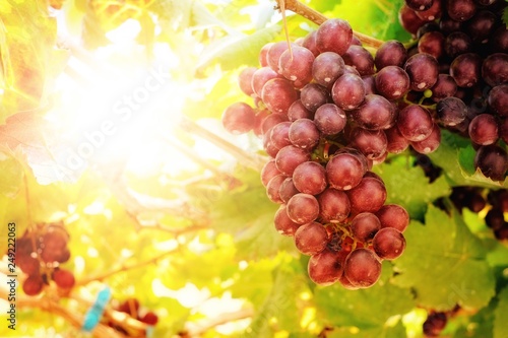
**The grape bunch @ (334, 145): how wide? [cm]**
Roughly 11.6 centimetres.

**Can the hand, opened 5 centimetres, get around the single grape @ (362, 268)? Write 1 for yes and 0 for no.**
1

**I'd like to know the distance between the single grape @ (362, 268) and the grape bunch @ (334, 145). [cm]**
Around 7.6 centimetres, point to point.

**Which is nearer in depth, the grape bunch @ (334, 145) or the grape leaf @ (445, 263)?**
Going with the grape bunch.

